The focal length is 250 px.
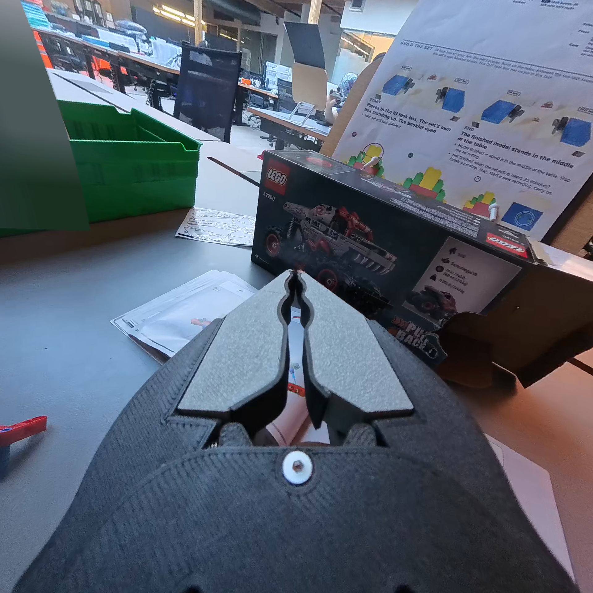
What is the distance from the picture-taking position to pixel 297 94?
189.8 centimetres

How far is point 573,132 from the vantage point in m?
0.27

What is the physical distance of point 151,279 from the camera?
282 mm

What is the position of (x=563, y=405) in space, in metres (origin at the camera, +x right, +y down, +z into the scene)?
(0.295, 0.120, 0.275)

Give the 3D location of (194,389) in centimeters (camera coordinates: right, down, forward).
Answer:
(-2.8, 2.6, 6.9)

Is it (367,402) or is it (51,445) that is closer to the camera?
(367,402)

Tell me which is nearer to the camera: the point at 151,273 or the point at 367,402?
the point at 367,402

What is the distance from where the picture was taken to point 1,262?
25.3cm

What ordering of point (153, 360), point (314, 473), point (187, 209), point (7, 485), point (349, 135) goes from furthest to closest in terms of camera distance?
point (187, 209) > point (349, 135) > point (153, 360) > point (7, 485) > point (314, 473)

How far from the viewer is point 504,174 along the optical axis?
0.29 meters

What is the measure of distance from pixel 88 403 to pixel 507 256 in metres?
0.32

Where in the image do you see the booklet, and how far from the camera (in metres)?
(179, 308), 0.255 metres

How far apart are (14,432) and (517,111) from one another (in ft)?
1.74

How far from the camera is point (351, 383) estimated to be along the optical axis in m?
0.07

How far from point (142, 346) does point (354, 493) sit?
0.739 feet

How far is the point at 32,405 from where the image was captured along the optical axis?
168 mm

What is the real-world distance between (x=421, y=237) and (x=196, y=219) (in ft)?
1.13

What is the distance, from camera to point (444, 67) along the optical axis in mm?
317

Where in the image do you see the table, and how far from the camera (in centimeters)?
[64,304], 23.2 centimeters
